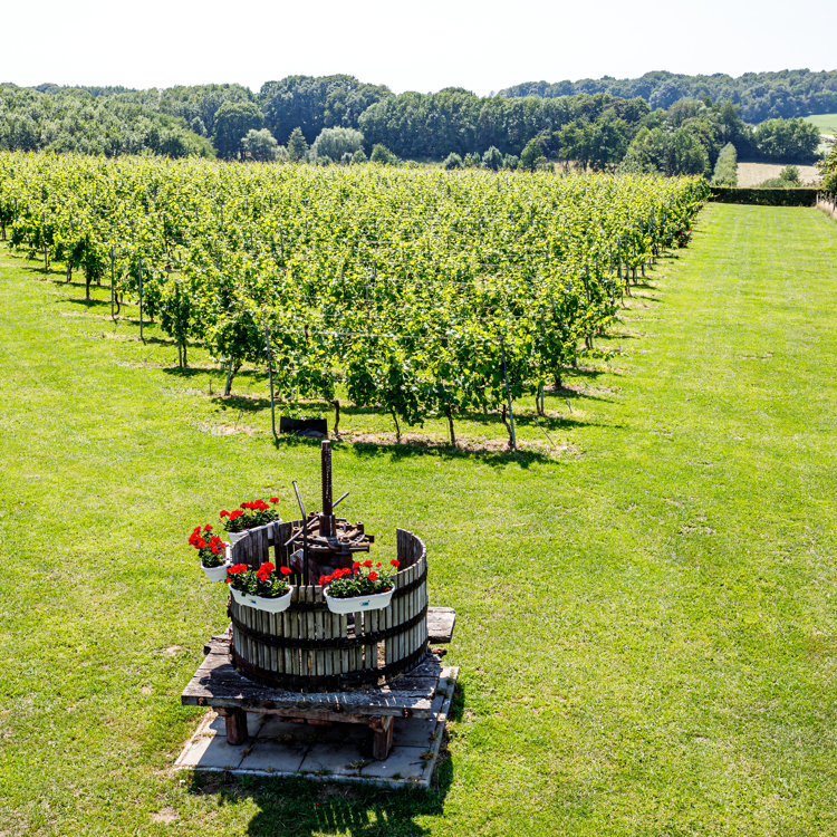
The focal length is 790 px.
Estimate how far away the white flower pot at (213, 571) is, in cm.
767.6
